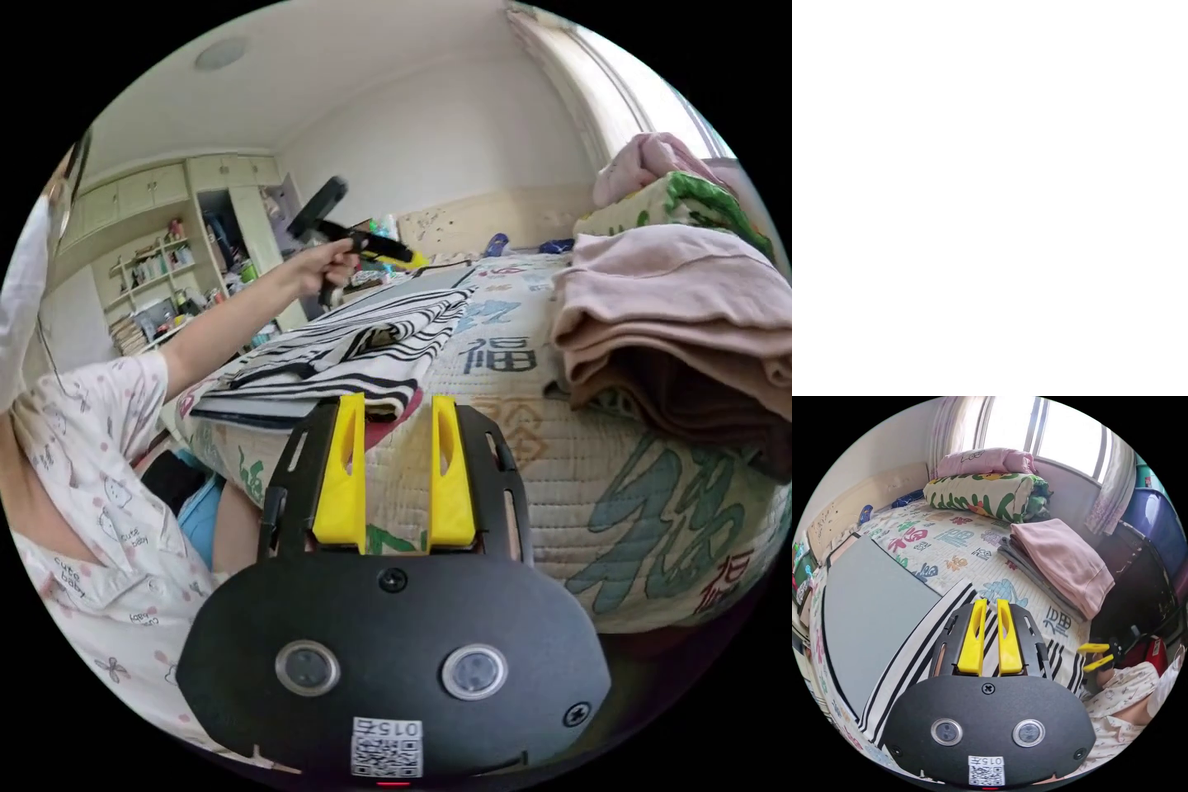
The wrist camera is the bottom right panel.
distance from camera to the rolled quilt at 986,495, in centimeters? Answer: 65.4
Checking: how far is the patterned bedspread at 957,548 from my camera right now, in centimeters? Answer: 54.1
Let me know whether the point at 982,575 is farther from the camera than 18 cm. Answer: yes
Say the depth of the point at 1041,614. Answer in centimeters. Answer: 40.1
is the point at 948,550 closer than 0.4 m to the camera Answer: no
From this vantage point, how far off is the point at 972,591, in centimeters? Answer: 39.9
